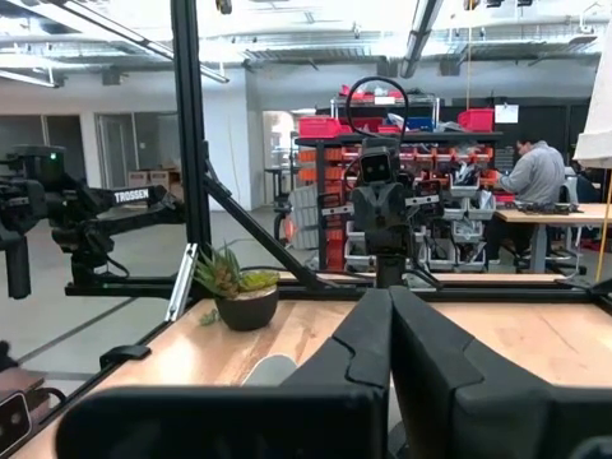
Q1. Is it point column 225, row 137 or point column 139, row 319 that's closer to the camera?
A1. Point column 139, row 319.

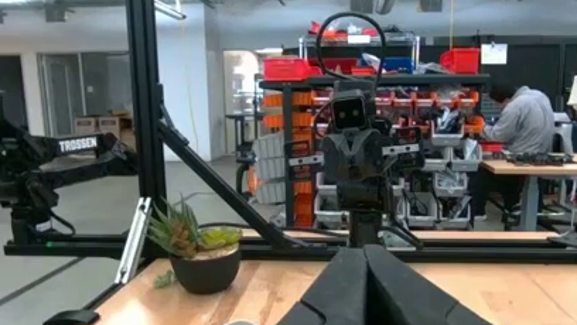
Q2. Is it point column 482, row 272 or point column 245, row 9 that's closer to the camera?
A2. Point column 482, row 272.

